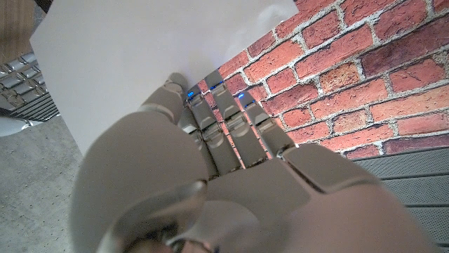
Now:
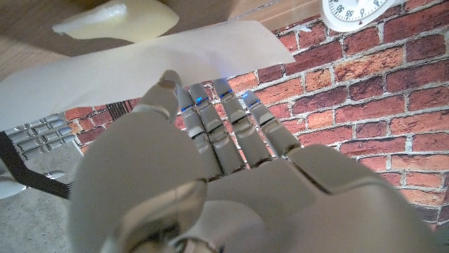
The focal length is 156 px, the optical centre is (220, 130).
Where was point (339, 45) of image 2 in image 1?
out of view
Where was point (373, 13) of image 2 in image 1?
out of view
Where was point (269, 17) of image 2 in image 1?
out of view
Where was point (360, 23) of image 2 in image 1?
out of view
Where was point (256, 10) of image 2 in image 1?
out of view
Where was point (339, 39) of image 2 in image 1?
out of view
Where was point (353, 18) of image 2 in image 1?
out of view
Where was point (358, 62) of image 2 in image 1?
out of view
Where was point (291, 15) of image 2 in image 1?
out of view
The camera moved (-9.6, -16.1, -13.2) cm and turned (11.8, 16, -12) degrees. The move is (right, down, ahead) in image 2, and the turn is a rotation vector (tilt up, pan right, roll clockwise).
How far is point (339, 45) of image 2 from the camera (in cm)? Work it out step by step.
Same point in image 1: out of view, so can't triangulate
Depth by eye ~ 52.3 cm
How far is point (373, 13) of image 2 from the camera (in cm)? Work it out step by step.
Same point in image 1: out of view, so can't triangulate
Depth by eye ~ 19.0 cm
